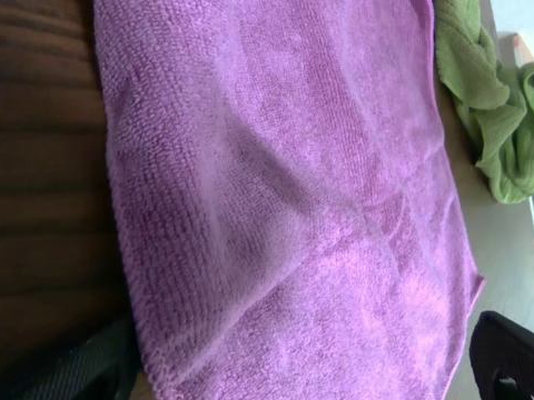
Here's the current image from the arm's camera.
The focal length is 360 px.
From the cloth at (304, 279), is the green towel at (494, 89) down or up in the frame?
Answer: up
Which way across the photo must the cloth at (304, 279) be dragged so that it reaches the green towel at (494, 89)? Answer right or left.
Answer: right
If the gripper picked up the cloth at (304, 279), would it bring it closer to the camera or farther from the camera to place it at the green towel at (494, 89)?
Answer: farther
